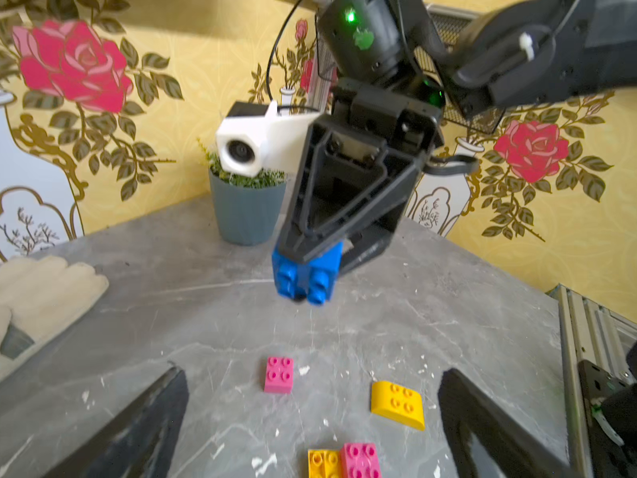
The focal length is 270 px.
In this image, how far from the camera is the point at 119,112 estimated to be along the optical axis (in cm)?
41.3

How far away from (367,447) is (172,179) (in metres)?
0.541

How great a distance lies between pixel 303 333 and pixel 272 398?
0.092 m

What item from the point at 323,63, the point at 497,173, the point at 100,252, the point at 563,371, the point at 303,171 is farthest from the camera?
the point at 323,63

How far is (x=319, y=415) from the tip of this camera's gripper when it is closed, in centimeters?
25.3

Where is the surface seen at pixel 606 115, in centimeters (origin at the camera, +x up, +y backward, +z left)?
(21.2, -50.1, -52.5)

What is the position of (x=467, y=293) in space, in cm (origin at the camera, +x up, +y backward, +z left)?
(-9.8, -53.1, -28.8)

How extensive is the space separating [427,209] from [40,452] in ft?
2.553

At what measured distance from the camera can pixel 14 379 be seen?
0.872ft

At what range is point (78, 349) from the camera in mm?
299

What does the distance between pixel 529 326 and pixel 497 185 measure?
293 millimetres

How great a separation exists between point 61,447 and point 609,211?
2.892 feet

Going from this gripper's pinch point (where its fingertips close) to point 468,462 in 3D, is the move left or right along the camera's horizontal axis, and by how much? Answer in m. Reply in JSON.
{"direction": "right", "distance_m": 0.048}

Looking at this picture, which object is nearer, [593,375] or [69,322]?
[69,322]

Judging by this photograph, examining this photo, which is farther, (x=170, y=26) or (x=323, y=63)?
(x=323, y=63)

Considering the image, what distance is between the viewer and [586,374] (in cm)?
42.8

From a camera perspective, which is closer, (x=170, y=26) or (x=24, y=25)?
(x=24, y=25)

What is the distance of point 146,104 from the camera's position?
0.441 meters

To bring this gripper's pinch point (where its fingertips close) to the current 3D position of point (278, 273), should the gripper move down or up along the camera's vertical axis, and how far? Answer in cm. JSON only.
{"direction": "up", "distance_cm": 3.0}

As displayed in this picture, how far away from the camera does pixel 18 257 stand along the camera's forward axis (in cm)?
34.9

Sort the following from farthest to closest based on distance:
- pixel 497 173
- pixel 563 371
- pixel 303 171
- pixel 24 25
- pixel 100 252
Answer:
pixel 497 173 → pixel 563 371 → pixel 100 252 → pixel 24 25 → pixel 303 171

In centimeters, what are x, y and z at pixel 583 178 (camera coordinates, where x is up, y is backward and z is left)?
(11.3, -54.3, -52.2)

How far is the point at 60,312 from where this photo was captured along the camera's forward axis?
312mm

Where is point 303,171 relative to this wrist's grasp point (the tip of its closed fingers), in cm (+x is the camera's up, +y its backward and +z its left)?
(8.5, -5.9, 0.5)

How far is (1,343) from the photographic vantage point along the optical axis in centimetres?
27.3

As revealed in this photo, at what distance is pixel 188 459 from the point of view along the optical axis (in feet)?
0.829

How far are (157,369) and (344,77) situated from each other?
0.339m
